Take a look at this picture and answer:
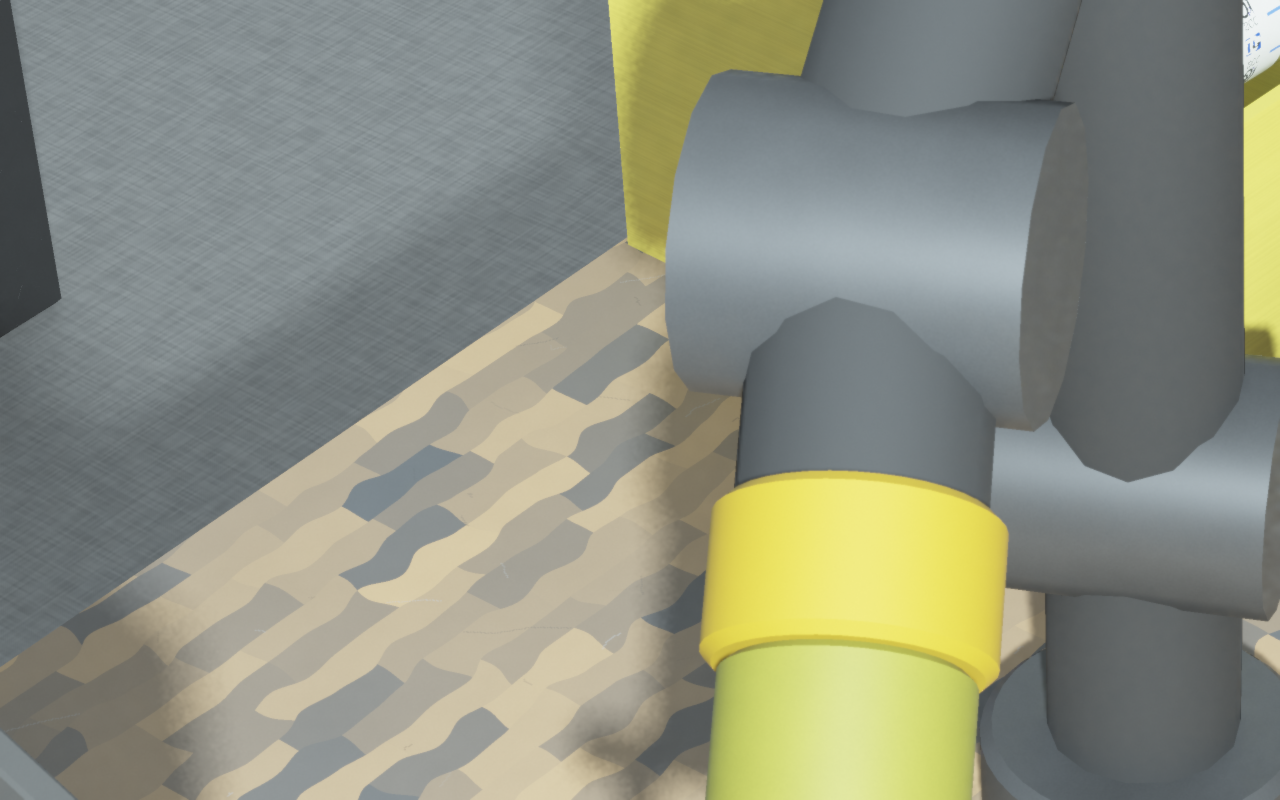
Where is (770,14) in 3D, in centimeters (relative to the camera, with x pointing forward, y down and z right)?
(162.2, -14.3, 4.8)

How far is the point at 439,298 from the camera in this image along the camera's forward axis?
133.37 inches

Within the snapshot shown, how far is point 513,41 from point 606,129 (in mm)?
168

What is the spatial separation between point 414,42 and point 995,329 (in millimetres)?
2681

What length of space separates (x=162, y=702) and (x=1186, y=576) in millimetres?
389

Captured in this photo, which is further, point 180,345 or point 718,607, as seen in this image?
point 180,345

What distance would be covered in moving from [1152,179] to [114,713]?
0.46 m

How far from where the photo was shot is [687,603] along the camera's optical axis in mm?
1564

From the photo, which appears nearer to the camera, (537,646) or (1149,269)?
(1149,269)

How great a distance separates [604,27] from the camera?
3.71 m

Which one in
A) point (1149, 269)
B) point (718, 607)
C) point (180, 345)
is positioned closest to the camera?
point (718, 607)

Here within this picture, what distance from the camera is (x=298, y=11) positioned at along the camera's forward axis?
3760 mm

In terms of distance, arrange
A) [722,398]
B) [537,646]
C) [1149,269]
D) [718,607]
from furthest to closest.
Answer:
[722,398] → [537,646] → [1149,269] → [718,607]

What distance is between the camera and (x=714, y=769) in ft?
3.43

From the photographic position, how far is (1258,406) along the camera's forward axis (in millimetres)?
1341

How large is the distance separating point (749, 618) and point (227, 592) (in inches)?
22.62

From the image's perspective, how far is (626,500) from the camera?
1.62 m

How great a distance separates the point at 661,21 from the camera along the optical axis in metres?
1.67

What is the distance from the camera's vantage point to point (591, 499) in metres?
1.62

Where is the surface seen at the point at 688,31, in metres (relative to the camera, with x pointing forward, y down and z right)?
(1.663, -0.140, 0.018)

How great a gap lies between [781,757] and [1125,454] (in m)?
0.34

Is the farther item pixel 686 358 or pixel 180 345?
pixel 180 345

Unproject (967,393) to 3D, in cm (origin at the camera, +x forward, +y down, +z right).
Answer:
(106.5, -0.2, 8.0)
